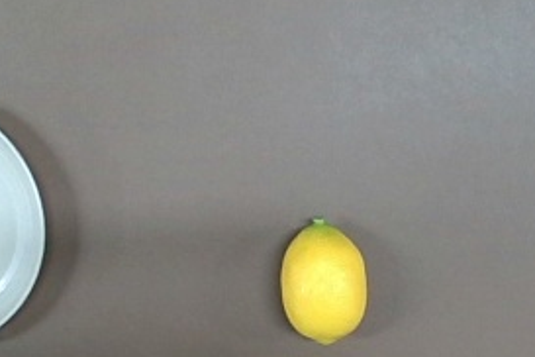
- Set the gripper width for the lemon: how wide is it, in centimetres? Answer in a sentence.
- The true width of the lemon is 6.1 centimetres.
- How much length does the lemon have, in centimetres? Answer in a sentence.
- The real-world length of the lemon comes to approximately 8.9 centimetres.
